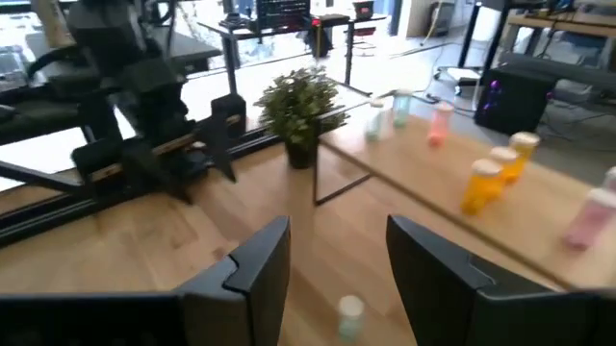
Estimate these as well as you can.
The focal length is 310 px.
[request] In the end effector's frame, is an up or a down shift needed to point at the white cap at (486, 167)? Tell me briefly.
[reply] Move down.
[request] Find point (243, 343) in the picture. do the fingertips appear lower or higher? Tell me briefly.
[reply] In the picture, the fingertips appear higher than point (243, 343).
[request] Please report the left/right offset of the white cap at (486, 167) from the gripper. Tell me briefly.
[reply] Maybe 17.3 centimeters right.
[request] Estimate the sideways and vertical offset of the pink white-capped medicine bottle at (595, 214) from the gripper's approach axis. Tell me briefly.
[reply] It's 26.2 centimeters right and 8.7 centimeters down.
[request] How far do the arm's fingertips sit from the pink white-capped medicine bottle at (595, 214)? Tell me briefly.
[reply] Approximately 32.5 centimeters.
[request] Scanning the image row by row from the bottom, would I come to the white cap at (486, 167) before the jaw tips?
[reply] No.
